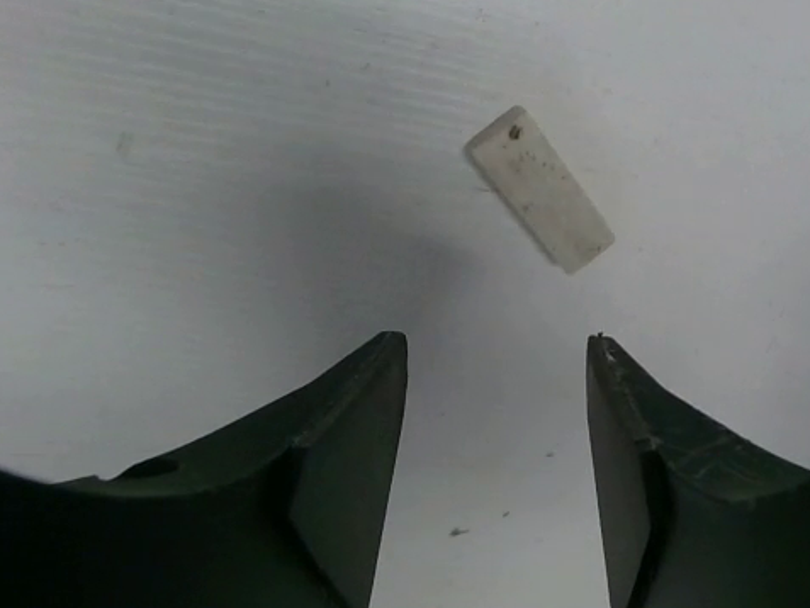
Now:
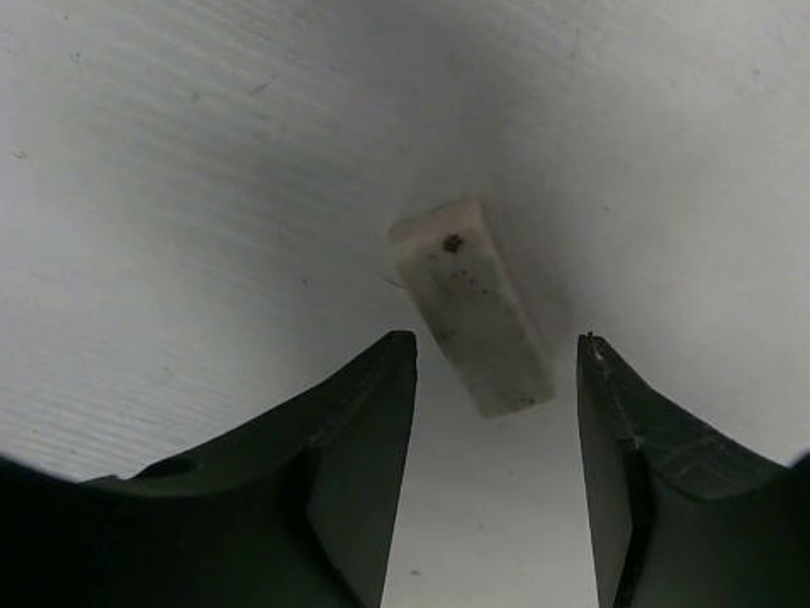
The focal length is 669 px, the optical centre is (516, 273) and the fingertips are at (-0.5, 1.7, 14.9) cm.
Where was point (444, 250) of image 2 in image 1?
[509, 139]
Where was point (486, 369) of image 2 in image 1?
[560, 229]
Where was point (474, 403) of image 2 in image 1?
[558, 260]
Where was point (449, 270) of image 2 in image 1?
[516, 154]
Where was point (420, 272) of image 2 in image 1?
[496, 161]
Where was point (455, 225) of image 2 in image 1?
[512, 120]
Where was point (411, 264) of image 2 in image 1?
[489, 155]
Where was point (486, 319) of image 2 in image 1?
[551, 187]
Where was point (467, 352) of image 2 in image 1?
[543, 218]
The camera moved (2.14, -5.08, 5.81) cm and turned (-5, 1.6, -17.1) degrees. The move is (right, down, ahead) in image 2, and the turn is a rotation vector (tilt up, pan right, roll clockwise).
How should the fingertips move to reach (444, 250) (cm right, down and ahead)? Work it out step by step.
In image 1: (509, 139)
Lens distortion: small
With the camera's turn undone = (509, 139) rotated by (5, -1.6, 17.1) degrees = (540, 79)
Parallax in y = 79 - 250 = -171 px
Pixels from centre = 79 - 273 = -194 px
Depth = (focal length * move down - pixels from centre * move ahead) / parallax = (669 * (-5.08) - (-194) * 5.81) / (-171) = (-3398.52 - (-1127.14)) / (-171) = -2271.38 / (-171) = 13.3 cm
Right of the camera = (x - centre x) * depth / focal length = (444 - 516) * 13.3 / 669 = -1.4 cm
Down from the camera = (y - centre y) * depth / focal length = (250 - 273) * 13.3 / 669 = -0.5 cm
From the fingertips = (right, down, depth) - fingertips = (-1.4, -0.5, 13.3) - (-0.5, 1.7, 14.9) = (-0.9, -2.2, -1.6) cm
Between the fingers? no
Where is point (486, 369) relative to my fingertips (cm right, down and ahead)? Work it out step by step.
In image 1: (560, 229)
Lens distortion: small
With the camera's turn undone = (560, 229) rotated by (5, -1.6, 17.1) degrees = (562, 183)
Parallax in y = 183 - 369 = -186 px
Pixels from centre = 183 - 273 = -90 px
Depth = (focal length * move down - pixels from centre * move ahead) / parallax = (669 * (-5.08) - (-90) * 5.81) / (-186) = (-3398.52 - (-522.9)) / (-186) = -2875.62 / (-186) = 15.5 cm
Right of the camera = (x - centre x) * depth / focal length = (486 - 516) * 15.5 / 669 = -0.7 cm
Down from the camera = (y - centre y) * depth / focal length = (369 - 273) * 15.5 / 669 = 2.2 cm
From the fingertips = (right, down, depth) - fingertips = (-0.7, 2.2, 15.5) - (-0.5, 1.7, 14.9) = (-0.2, 0.5, 0.6) cm
Between the fingers? yes
